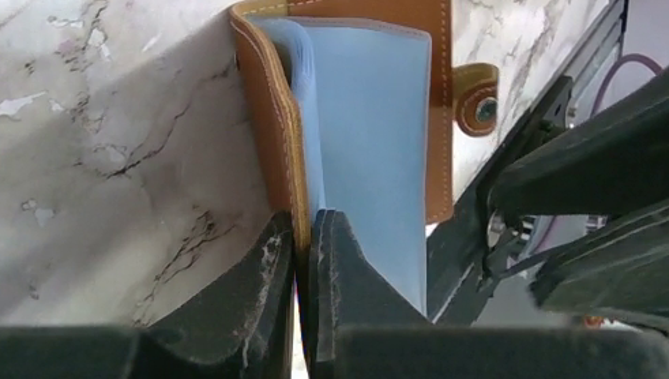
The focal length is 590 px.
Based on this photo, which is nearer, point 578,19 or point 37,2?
point 37,2

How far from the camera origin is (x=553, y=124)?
0.472 metres

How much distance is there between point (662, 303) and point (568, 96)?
1.415 ft

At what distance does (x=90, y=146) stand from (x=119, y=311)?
0.050 meters

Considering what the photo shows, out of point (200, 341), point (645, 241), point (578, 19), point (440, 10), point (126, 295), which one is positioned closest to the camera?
point (200, 341)

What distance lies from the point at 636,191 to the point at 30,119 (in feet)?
0.494

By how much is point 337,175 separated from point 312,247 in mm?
38

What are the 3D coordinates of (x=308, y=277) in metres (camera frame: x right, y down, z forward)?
(-0.004, 0.014, 0.099)

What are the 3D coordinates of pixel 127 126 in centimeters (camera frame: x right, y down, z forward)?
(-5.4, -1.7, 15.4)

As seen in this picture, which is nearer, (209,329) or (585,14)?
(209,329)

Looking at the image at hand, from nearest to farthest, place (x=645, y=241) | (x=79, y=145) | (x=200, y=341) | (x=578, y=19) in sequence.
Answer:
(x=200, y=341)
(x=645, y=241)
(x=79, y=145)
(x=578, y=19)

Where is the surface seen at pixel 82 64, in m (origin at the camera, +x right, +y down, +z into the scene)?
(-0.060, -0.030, 0.139)

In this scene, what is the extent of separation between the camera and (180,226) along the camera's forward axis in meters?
0.179

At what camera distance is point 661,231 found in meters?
0.119

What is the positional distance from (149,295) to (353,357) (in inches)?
6.06

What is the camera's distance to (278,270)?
10.2 centimetres

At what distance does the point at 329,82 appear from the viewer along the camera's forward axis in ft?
0.481

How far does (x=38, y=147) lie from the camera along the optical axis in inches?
5.33

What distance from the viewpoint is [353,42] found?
0.491 ft

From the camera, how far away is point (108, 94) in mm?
147

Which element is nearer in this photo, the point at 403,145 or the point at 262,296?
the point at 262,296

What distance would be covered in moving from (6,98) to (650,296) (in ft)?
0.486

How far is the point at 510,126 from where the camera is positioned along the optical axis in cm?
42.5
